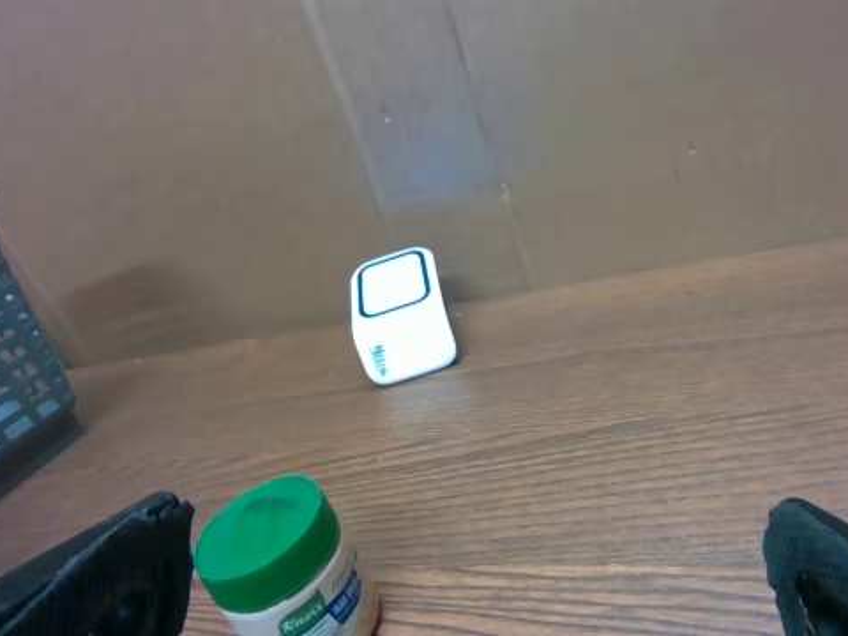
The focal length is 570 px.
To center the jar located at column 288, row 583 on the tool axis, the gripper moves 9.3 cm to the left and 14.6 cm down.
The fingertips would draw level with the jar located at column 288, row 583 after a forward move of 11.1 cm.
